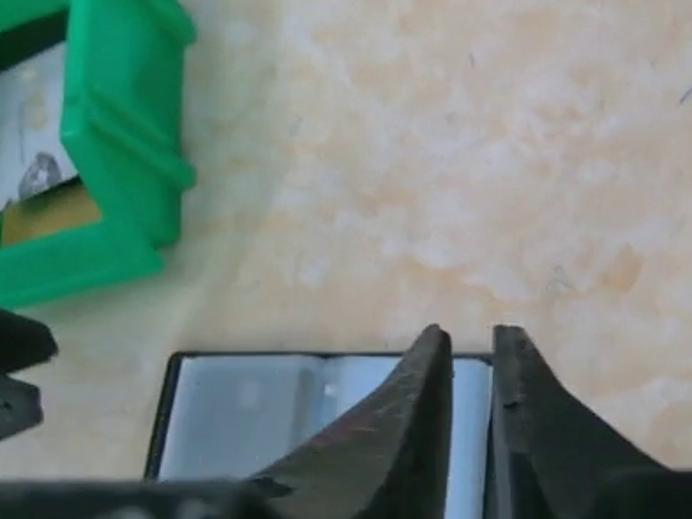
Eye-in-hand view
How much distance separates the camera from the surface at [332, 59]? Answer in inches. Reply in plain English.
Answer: From the lens, the surface at [332, 59] is about 15.1 inches away.
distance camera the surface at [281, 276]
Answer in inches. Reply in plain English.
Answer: In this image, the depth of the surface at [281, 276] is roughly 13.8 inches.
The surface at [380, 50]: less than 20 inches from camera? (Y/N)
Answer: Y
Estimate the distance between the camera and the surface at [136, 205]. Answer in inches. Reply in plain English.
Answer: The scene depth at the surface at [136, 205] is 13.7 inches.
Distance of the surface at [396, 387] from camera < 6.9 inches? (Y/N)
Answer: Y
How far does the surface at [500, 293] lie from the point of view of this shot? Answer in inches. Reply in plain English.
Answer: In this image, the depth of the surface at [500, 293] is roughly 11.9 inches.
